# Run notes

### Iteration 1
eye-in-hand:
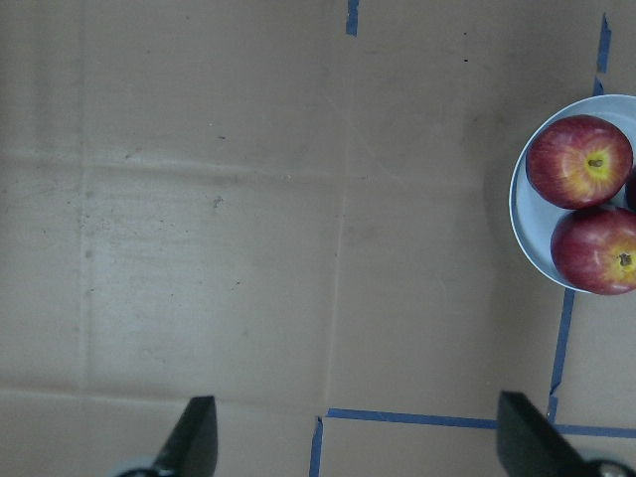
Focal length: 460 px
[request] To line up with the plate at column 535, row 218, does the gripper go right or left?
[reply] right

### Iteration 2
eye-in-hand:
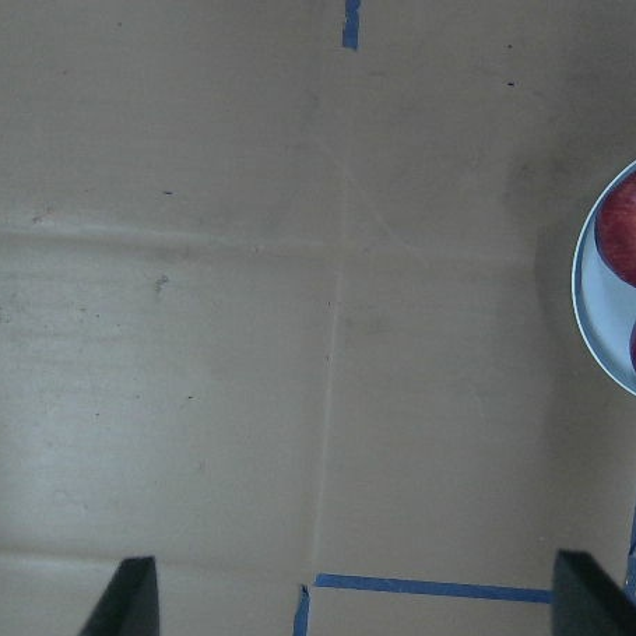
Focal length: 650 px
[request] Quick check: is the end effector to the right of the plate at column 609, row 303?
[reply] no
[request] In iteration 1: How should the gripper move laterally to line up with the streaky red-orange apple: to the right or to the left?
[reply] right
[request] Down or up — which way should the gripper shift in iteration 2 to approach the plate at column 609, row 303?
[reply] up
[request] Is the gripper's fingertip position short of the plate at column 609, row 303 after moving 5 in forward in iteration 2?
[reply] yes
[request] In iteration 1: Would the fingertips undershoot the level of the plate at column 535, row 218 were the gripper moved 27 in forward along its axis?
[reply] no
